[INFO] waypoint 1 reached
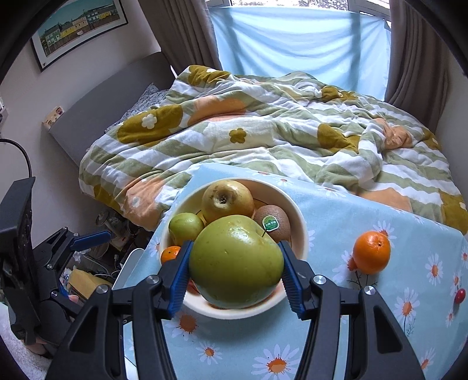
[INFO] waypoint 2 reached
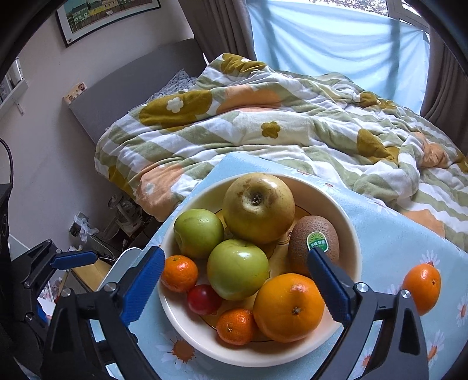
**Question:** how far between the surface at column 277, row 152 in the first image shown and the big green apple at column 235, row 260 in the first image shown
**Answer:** Around 22.0 inches.

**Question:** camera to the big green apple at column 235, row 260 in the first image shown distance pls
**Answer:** It's about 3.1 inches away.

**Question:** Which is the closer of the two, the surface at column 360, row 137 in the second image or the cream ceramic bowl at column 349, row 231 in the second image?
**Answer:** Should be the cream ceramic bowl at column 349, row 231 in the second image.

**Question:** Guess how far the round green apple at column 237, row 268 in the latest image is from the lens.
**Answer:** Its depth is about 5.2 inches.

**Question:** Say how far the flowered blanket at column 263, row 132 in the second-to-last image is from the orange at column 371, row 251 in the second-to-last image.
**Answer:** Straight line: 21.9 inches.

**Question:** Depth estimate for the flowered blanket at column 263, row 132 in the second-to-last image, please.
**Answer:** Estimated at 24.4 inches.

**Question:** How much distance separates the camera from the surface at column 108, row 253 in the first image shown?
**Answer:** The surface at column 108, row 253 in the first image shown sits about 43.1 inches away.

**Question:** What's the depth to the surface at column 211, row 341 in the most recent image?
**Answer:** 4.8 inches from the camera.

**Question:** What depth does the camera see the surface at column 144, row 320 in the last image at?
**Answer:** Roughly 6.3 inches from the viewpoint.

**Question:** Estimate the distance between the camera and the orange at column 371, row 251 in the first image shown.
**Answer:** Estimated at 6.4 inches.

